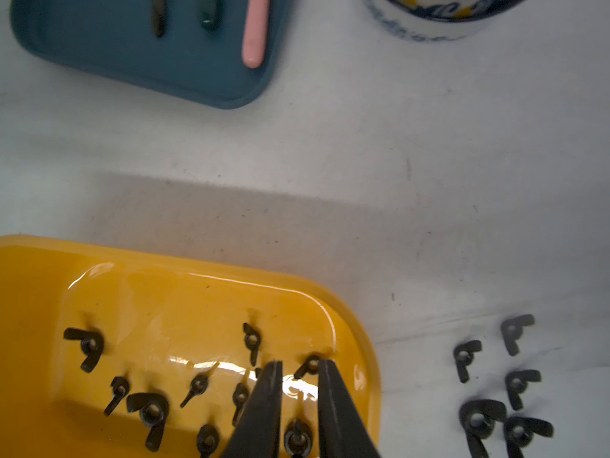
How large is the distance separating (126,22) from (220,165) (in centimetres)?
13.7

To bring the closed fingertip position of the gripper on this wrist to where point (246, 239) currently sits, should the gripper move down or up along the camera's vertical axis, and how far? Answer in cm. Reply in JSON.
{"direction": "up", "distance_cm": 4.4}

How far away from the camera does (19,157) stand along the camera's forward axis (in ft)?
0.688

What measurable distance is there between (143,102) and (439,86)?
225 millimetres

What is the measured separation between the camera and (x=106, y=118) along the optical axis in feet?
0.671

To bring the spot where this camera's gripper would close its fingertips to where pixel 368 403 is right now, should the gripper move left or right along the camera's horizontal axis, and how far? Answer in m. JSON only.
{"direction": "right", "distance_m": 0.041}

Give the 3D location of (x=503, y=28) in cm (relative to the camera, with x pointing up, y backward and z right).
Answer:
(13.1, -18.1, 13.9)

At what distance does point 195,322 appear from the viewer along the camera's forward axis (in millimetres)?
185

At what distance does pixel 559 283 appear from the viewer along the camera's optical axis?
173mm

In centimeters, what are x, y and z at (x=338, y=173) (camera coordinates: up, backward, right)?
(3.8, -18.7, 2.4)

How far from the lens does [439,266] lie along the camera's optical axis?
18.0 centimetres

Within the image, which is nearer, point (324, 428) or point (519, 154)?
point (324, 428)

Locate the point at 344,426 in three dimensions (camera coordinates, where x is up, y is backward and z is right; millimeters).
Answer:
(-47, -65, 10)

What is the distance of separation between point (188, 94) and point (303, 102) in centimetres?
8.8

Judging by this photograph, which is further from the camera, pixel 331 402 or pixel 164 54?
pixel 164 54

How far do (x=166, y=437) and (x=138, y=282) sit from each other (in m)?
0.105

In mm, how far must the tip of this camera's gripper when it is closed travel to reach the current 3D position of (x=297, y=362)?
90

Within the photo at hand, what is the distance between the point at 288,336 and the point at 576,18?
28.4 cm

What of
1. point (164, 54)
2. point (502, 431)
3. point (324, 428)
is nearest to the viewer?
point (324, 428)

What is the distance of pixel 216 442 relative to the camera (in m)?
0.178

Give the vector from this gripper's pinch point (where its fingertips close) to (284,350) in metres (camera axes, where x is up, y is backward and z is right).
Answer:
(-0.029, -0.084, -0.014)

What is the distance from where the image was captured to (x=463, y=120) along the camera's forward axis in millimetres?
181

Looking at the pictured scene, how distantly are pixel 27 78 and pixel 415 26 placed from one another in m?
0.311

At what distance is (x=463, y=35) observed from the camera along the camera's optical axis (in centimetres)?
18.1

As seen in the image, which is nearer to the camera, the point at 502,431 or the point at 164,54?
the point at 502,431

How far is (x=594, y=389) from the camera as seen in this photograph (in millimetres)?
169

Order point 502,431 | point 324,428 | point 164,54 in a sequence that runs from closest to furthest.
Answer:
1. point 324,428
2. point 502,431
3. point 164,54
